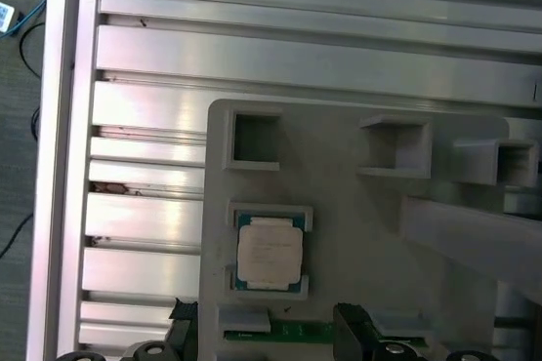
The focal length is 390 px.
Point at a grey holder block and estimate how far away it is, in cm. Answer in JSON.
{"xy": [494, 162], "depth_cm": 23.7}
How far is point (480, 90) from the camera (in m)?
0.281
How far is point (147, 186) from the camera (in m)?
0.279
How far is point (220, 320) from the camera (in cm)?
25.8
